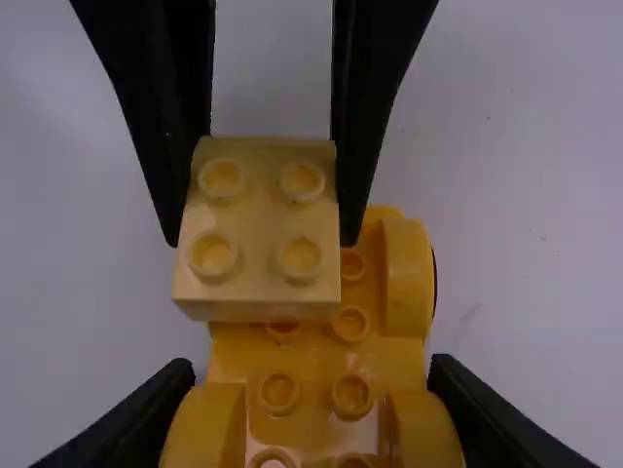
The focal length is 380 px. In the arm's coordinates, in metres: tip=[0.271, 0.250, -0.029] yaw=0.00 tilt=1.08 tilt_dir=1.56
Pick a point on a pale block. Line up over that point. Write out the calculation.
Pale block: pixel (259, 228)
Where the gripper would land: (315, 378)
Error right in the image ≈ -0.011 m
Error up in the image ≈ 0.019 m
Image right, in the arm's axes = (cos(yaw), sin(yaw)) = (cos(0.00), sin(0.00)) = (1.000, 0.000)
Image up, in the arm's axes = (-sin(yaw), cos(yaw)) = (0.000, 1.000)
Move = error right · image right + error up · image up = -0.011 · (1.000, 0.000) + 0.019 · (0.000, 1.000) = (-0.011, 0.019) m
Target = tip + move = (0.271, 0.250) + (-0.011, 0.019) = (0.260, 0.269) m
Distance to move = √((-0.011)² + 0.019²) = 0.022 m
Already lined up (within 0.02 m)? 0.022 ≥ 0.02, so no
